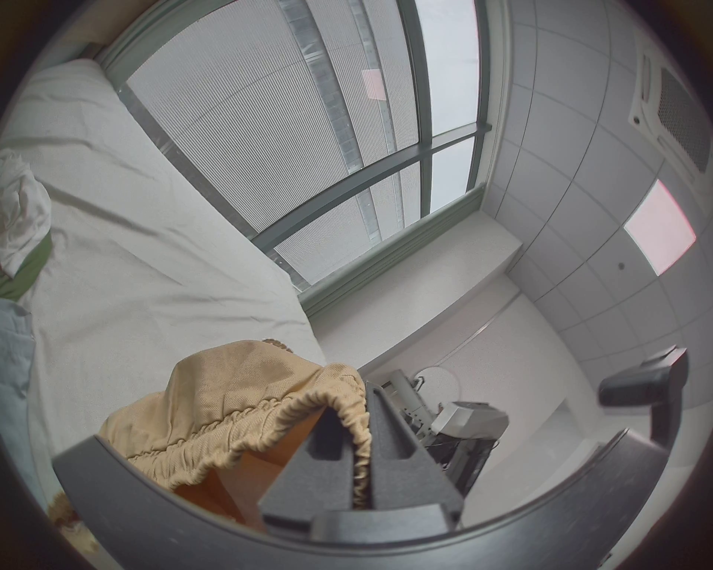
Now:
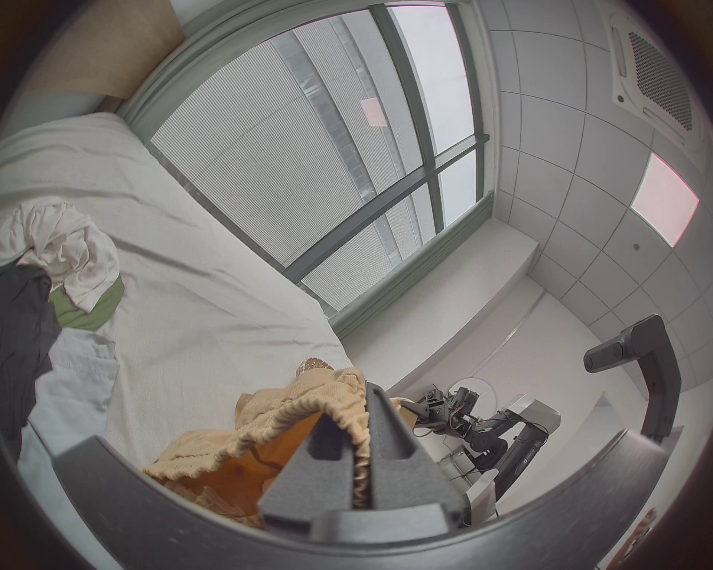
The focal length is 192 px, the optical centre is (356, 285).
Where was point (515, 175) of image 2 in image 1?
[511, 172]
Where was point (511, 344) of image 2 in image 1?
[480, 338]
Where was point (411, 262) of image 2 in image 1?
[391, 244]
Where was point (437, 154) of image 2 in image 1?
[434, 134]
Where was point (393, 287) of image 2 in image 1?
[369, 267]
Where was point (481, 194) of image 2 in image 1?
[472, 184]
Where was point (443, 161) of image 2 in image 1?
[439, 142]
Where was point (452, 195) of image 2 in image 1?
[442, 179]
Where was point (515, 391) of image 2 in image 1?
[479, 385]
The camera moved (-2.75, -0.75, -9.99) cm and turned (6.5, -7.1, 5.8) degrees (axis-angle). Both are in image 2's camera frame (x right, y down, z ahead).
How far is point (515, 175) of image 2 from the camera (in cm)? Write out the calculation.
In image 1: (511, 172)
Lens distortion: too large to triangulate
Depth ≈ 159.3 cm
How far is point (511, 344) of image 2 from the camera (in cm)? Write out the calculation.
In image 1: (480, 338)
Lens distortion: too large to triangulate
Depth ≈ 215.9 cm
